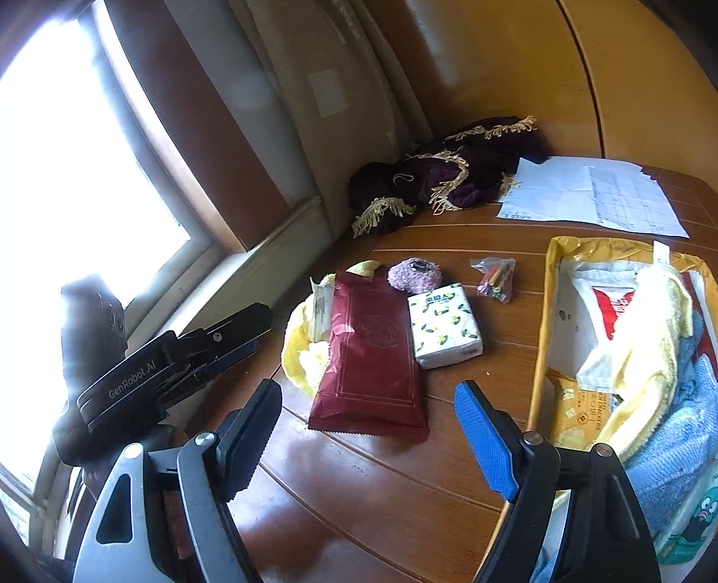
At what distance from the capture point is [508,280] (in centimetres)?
24.1

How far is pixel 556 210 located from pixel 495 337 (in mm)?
233

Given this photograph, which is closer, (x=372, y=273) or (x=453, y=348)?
(x=453, y=348)

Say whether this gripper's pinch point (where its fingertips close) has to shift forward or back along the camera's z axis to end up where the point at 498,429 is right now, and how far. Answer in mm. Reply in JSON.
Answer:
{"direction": "back", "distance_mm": 53}

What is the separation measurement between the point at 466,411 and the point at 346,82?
0.511m

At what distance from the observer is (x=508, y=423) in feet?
0.261

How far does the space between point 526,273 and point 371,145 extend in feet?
1.188

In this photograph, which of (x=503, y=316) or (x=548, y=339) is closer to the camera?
(x=548, y=339)

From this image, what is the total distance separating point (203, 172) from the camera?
30.2cm

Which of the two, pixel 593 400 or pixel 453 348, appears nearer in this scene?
pixel 593 400

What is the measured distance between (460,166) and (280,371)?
1.261ft

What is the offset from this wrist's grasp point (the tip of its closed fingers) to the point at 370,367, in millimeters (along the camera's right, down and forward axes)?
(2, 9, 78)

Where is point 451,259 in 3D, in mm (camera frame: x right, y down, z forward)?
(104, -58, 321)

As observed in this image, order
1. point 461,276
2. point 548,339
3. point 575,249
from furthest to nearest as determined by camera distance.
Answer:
point 461,276, point 575,249, point 548,339

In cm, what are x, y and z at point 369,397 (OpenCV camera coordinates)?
(0.3, 6.4, 19.1)

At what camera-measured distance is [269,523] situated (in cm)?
17.0

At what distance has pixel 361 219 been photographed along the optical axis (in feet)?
1.483

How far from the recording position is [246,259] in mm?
355

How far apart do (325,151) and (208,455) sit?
0.454 meters

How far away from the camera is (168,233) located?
0.369 m

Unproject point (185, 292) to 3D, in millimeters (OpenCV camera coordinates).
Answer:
(-298, -26, 388)

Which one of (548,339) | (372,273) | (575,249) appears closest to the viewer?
(548,339)

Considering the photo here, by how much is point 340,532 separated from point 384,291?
0.226 meters

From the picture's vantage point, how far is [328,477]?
0.190 m

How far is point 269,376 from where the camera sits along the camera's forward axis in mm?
308

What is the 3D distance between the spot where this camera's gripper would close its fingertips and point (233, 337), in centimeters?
8.0

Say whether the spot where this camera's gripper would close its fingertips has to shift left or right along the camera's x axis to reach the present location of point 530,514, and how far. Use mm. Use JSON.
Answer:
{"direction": "right", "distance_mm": 37}
